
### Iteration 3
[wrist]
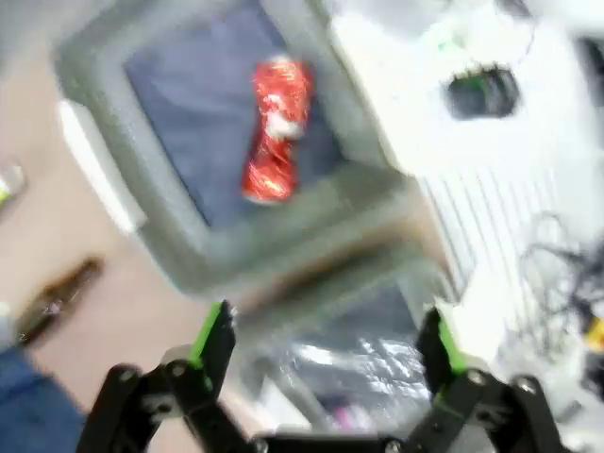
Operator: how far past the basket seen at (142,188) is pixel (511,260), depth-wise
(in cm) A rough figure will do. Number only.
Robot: 25
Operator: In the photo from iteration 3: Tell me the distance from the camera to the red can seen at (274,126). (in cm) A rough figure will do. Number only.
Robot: 29
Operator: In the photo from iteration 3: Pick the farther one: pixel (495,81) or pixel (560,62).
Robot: pixel (560,62)

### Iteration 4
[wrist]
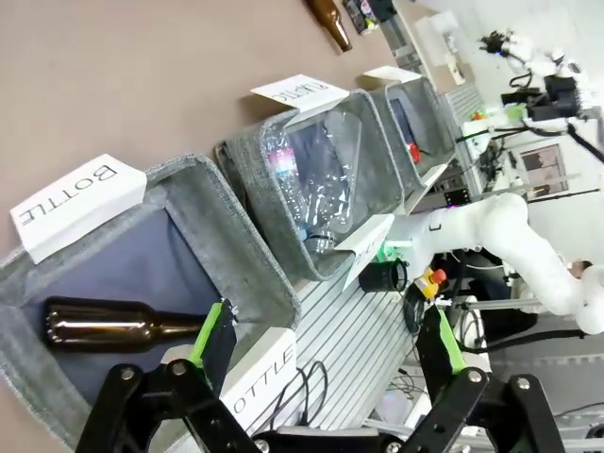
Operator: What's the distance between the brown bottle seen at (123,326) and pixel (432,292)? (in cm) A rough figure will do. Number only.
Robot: 90

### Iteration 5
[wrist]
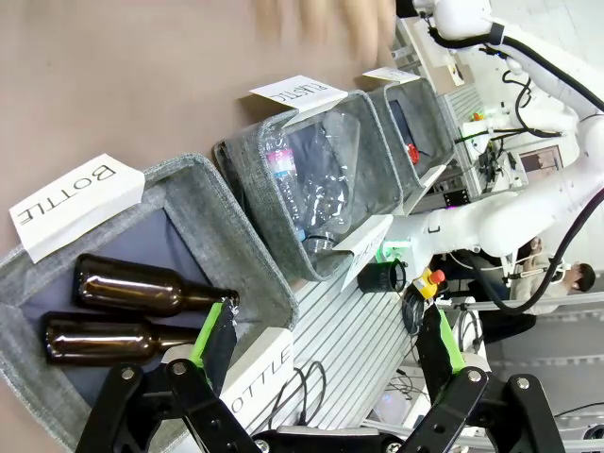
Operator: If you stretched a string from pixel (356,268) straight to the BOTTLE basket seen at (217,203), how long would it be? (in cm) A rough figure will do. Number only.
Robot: 28
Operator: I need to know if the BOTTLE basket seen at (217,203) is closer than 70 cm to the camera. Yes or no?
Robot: yes
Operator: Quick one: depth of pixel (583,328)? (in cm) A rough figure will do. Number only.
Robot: 227
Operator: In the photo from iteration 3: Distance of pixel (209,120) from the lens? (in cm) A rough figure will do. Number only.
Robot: 33
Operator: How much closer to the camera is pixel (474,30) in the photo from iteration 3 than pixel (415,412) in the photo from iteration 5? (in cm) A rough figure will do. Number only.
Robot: 39
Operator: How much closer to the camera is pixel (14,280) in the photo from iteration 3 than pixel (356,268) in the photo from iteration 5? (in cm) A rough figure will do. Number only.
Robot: 19
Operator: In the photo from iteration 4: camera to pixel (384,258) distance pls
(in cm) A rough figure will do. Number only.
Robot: 91
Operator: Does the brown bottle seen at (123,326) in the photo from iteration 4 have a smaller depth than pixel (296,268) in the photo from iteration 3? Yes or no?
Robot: yes
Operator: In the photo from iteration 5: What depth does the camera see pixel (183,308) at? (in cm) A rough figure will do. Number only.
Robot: 36
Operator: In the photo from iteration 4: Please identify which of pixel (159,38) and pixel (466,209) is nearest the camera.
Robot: pixel (159,38)
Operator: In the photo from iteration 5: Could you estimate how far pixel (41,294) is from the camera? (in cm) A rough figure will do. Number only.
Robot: 28
